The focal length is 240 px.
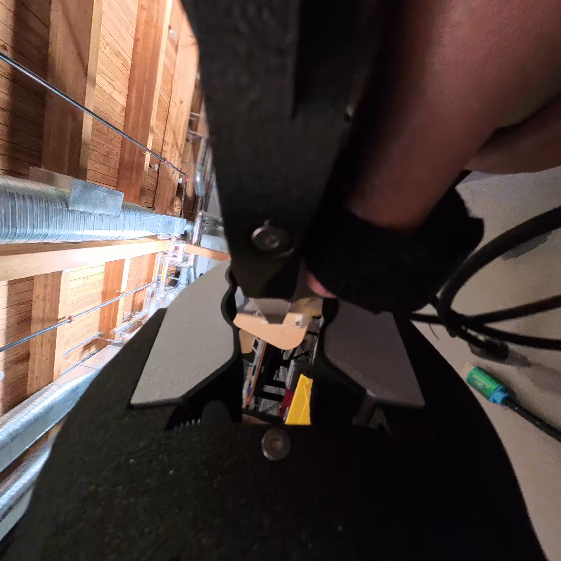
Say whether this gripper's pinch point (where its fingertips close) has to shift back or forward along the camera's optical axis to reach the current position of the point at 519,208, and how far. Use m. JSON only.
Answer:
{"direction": "forward", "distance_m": 0.090}

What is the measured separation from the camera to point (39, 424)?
2.600 m

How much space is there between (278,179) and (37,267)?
10.112ft

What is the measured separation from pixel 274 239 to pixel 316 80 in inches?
1.18

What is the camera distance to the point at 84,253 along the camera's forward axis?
268.6 centimetres

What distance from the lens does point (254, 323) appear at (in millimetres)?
540

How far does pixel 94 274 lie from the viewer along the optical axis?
3.789m

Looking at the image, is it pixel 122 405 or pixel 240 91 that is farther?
pixel 122 405

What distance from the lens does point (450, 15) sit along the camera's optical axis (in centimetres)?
3.1

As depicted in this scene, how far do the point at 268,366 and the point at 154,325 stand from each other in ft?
9.809

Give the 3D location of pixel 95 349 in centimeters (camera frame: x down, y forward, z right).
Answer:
(124.7, 426.6, -336.0)

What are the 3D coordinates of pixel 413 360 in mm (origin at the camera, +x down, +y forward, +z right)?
(24, 71, 40)

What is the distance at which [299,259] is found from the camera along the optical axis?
63 millimetres

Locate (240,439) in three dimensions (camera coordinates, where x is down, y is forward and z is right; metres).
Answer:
(0.033, 0.050, -0.009)

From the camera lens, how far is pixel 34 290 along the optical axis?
281.1 centimetres

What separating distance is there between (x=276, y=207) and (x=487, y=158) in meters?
0.061

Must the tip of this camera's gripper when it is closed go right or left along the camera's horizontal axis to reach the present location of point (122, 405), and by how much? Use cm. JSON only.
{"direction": "left", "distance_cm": 3.8}

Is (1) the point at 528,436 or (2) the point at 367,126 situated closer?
(2) the point at 367,126

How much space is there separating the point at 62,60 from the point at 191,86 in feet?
9.163

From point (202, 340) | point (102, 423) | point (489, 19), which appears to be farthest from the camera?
point (202, 340)

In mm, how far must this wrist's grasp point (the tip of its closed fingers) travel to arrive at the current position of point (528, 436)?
237

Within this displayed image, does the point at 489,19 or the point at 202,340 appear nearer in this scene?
the point at 489,19

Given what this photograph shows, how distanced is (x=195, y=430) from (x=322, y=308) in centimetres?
6.6

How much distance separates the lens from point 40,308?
2.856 m

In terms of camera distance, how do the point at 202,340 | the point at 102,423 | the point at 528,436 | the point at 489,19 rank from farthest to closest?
the point at 528,436 → the point at 202,340 → the point at 102,423 → the point at 489,19

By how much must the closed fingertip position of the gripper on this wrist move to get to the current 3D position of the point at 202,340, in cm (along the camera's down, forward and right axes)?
(3.0, -6.6, -2.4)

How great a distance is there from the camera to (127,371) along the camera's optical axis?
0.222 feet
